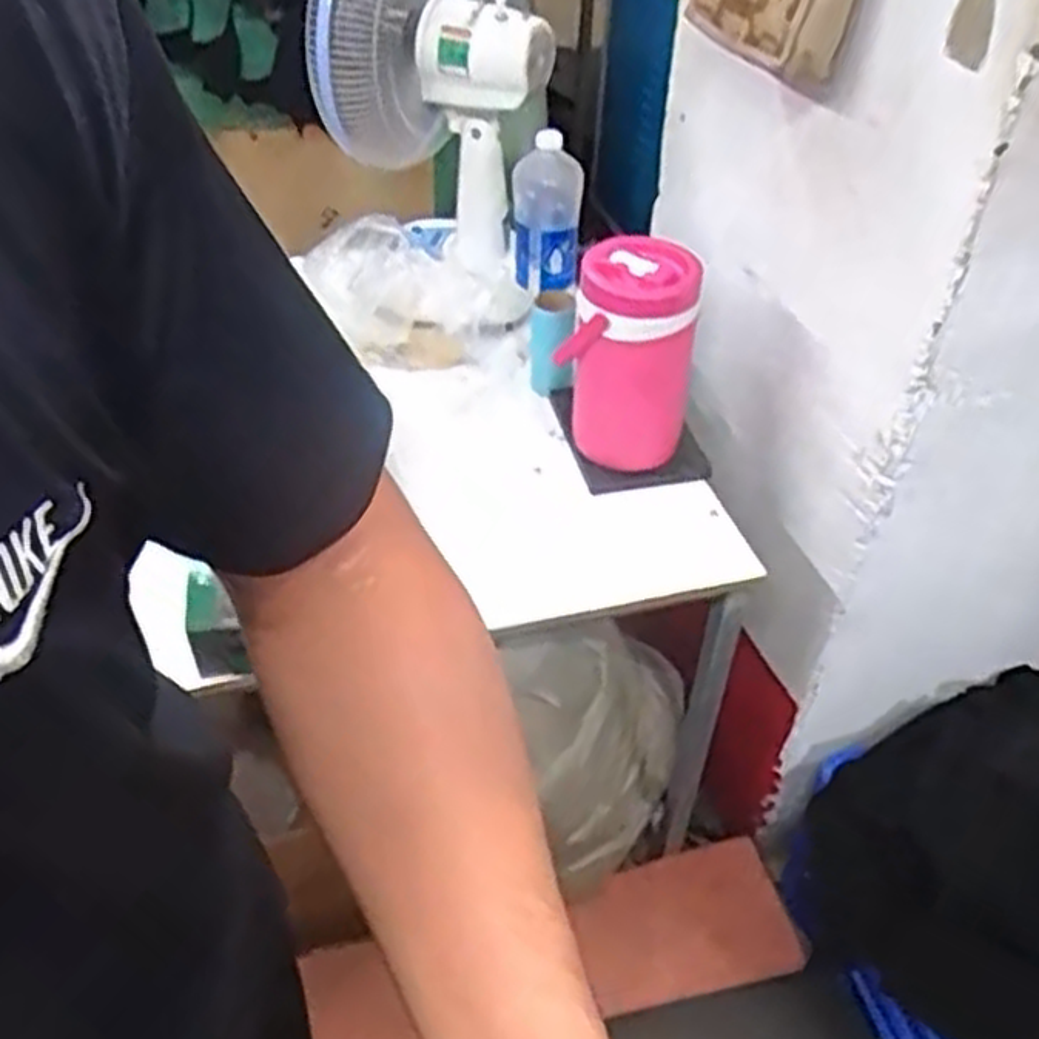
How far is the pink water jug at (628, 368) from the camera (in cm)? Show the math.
Edge pixels: (640, 235), (610, 470)
Actual span ≈ 28.0 cm
Apparent span = sqrt((640 - 610)^2 + (470 - 235)^2) = 237 px
Focal length ≈ 1060 px
Depth = focal length * actual span / apparent span = 1060 * 28.0 / 237 = 125.2 cm
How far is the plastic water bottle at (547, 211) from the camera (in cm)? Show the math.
Edge pixels: (547, 129), (547, 291)
Actual span ≈ 20.7 cm
Apparent span = 291 - 129 = 162 px
Depth = focal length * actual span / apparent span = 1060 * 20.7 / 162 = 135.4 cm
